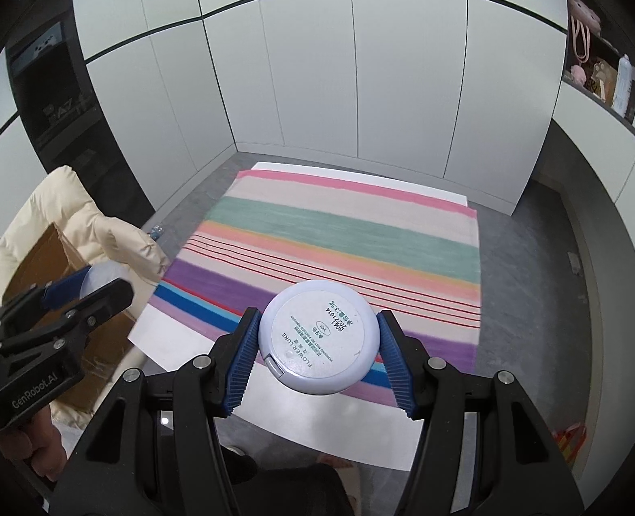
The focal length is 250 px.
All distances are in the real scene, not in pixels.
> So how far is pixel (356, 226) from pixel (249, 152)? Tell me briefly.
I get 1415 mm.
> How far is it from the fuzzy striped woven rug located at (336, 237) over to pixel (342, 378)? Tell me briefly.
That's roughly 366 mm.
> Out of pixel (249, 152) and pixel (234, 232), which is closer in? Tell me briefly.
Pixel (234, 232) is closer.
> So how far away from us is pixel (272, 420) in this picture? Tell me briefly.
Roughly 274 mm.
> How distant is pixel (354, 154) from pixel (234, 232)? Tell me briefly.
It's about 1001 mm.
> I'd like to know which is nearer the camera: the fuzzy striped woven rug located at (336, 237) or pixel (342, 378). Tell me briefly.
Pixel (342, 378) sits closer.
